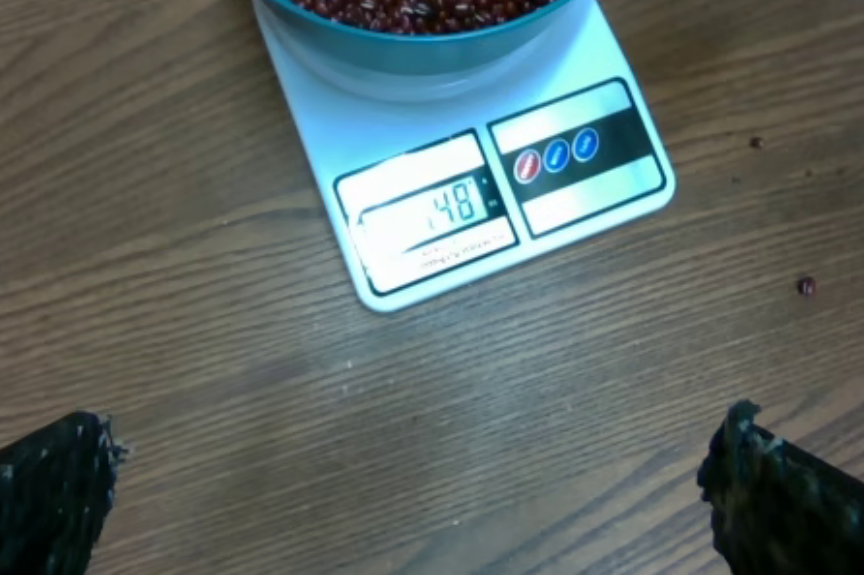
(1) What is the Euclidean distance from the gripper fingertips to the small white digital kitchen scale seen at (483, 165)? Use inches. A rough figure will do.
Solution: Close to 8 inches.
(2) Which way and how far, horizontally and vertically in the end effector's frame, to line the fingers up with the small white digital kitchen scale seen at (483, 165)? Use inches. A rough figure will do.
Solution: Move the gripper 1 inch right and 1 inch down.
